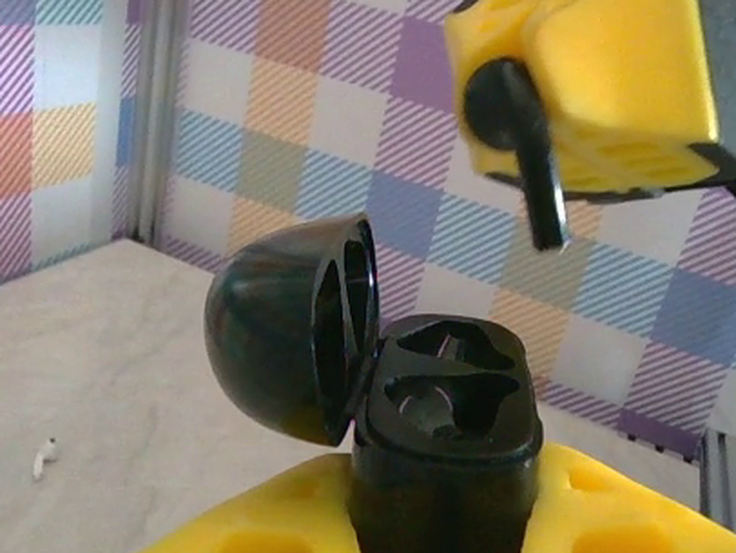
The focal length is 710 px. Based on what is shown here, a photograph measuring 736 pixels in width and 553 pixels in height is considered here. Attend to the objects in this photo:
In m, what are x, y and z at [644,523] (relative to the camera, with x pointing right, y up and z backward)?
(0.027, -0.024, -0.069)

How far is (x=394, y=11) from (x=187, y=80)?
28.7 cm

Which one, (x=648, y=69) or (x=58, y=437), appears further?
(x=58, y=437)

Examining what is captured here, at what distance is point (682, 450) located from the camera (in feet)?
2.54

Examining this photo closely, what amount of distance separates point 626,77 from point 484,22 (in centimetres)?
3.0

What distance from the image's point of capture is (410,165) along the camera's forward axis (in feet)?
2.65

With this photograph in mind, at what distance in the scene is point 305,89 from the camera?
2.725 ft

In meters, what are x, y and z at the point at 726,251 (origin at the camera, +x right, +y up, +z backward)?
(0.365, 0.025, -0.693)

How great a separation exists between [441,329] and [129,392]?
589 mm

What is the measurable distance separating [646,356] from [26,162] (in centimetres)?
69.5

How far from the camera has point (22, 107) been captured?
74.4 centimetres

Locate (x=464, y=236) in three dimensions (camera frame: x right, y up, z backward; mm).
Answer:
(112, 46, -806)

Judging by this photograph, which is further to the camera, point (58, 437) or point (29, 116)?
point (29, 116)

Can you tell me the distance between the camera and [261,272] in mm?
76

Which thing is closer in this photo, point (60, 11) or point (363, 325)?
point (363, 325)

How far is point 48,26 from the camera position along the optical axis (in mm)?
736

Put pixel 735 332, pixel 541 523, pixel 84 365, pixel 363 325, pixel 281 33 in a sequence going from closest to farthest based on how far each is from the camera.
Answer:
pixel 541 523
pixel 363 325
pixel 84 365
pixel 735 332
pixel 281 33

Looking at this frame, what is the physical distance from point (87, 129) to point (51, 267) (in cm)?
16.2

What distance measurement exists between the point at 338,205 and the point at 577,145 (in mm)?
748

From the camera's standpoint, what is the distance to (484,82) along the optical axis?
110 millimetres

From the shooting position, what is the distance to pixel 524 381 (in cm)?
8.7

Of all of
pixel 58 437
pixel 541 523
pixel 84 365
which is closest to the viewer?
pixel 541 523

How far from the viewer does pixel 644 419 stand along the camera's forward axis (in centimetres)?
78.4
